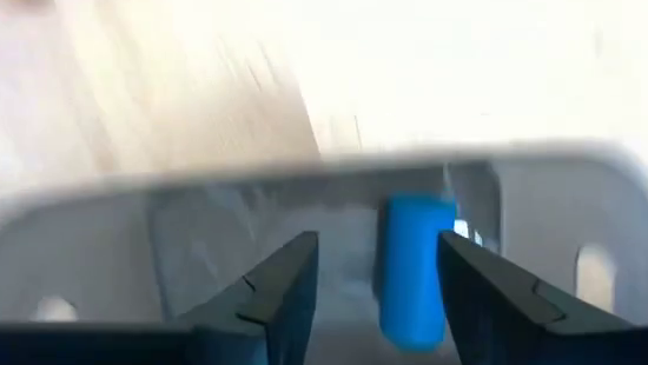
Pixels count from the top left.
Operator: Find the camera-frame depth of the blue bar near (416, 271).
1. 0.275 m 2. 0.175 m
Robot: 2
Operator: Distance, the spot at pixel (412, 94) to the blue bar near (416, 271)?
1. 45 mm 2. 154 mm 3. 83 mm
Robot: 3
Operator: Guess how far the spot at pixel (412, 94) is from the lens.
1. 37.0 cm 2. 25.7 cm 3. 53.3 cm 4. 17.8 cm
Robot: 4
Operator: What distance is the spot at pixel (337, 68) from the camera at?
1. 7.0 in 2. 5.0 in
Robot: 1
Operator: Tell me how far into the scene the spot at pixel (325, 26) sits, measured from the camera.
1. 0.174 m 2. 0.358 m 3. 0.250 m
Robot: 1
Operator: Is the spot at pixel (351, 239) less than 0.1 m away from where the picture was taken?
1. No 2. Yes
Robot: 1
